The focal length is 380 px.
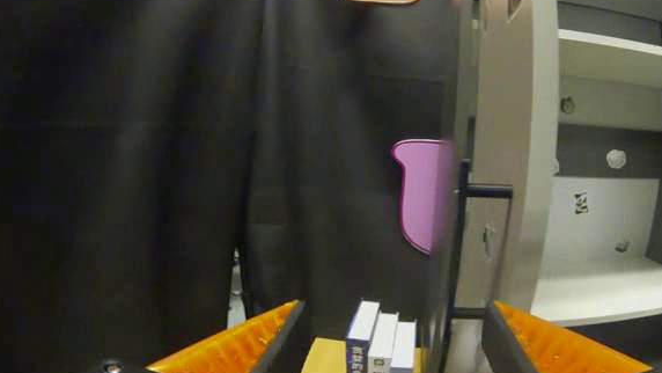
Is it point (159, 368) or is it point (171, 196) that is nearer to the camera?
point (159, 368)

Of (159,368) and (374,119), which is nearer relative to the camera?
(159,368)

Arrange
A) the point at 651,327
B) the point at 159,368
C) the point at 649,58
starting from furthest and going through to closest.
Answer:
the point at 651,327 → the point at 649,58 → the point at 159,368

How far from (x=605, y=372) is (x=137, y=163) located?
0.55 metres

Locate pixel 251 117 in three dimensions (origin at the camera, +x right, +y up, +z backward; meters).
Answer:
(-0.169, 0.158, -0.749)

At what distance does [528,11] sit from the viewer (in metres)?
0.16

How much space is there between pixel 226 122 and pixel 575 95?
68.1 centimetres

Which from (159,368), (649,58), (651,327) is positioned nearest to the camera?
(159,368)

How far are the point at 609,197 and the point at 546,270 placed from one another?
0.21m

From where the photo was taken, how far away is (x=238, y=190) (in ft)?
2.40

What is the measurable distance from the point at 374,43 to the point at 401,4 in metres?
0.12

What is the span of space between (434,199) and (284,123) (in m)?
0.38

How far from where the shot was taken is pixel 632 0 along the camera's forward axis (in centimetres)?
44.4

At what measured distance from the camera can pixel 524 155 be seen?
177 mm

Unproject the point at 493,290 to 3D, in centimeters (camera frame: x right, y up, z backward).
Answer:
(10.4, -8.1, -22.0)

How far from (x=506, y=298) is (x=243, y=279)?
2.344 ft

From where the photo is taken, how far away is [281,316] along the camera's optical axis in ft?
0.47

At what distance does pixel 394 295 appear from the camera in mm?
849

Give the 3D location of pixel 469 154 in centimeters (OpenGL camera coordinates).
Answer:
(15.9, 4.0, -40.4)

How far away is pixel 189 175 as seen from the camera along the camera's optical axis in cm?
59.0

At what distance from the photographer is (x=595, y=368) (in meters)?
0.08

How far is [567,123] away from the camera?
59.4 cm
